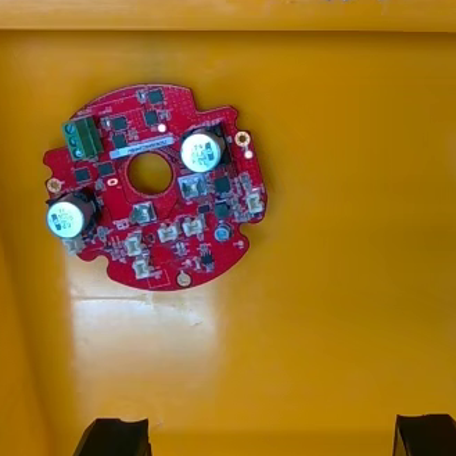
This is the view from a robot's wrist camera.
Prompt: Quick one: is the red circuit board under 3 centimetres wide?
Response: No

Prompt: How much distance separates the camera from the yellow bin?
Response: ~24.3 centimetres

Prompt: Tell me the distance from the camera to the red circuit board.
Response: ~23.6 centimetres

